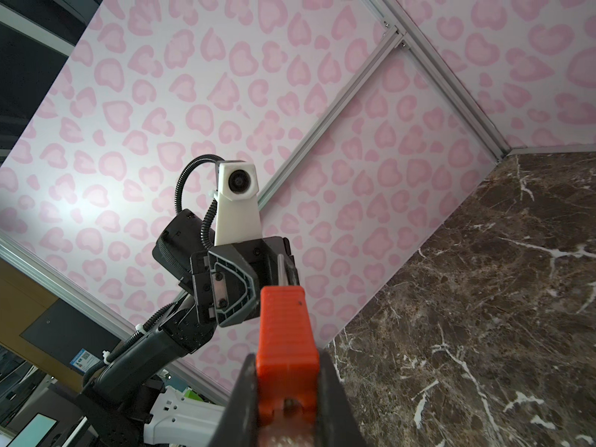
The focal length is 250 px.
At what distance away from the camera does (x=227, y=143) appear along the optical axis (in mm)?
644

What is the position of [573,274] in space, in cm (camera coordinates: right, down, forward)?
(39.6, 6.9, 38.2)

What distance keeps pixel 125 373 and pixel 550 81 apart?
0.852 metres

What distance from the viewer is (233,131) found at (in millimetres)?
639

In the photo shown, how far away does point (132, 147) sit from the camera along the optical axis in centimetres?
61.8

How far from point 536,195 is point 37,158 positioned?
3.683 feet

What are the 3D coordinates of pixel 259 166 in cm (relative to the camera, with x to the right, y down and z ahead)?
(-10.3, -14.1, 66.2)

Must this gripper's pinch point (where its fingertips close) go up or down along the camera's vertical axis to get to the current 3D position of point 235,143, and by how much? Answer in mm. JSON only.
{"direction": "up", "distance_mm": 244}

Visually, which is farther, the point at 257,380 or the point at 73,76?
the point at 73,76

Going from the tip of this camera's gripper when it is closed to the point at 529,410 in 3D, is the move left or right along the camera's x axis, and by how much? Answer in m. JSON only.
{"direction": "right", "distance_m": 0.291}

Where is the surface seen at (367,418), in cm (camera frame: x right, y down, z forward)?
(12.9, 34.3, 47.7)

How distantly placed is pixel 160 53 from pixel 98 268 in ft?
1.802

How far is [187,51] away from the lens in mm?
591

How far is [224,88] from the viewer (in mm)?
617

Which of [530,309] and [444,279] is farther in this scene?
[444,279]

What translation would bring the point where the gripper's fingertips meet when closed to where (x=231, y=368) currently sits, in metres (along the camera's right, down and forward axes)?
(-0.201, 0.373, 0.674)

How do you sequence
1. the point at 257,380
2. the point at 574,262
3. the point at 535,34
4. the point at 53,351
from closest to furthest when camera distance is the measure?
the point at 257,380 → the point at 574,262 → the point at 535,34 → the point at 53,351

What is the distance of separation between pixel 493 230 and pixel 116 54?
3.008 ft

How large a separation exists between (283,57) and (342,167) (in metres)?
0.293

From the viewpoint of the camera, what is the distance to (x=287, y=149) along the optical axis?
2.162 ft

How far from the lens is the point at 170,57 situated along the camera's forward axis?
0.589 m

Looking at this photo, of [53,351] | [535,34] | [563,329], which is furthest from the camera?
[53,351]

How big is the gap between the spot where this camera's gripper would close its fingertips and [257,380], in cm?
1.8

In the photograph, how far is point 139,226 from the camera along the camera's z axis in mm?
657

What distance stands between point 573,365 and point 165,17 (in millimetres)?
924

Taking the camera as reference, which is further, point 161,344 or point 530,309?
point 530,309

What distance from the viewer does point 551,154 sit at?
0.547 m
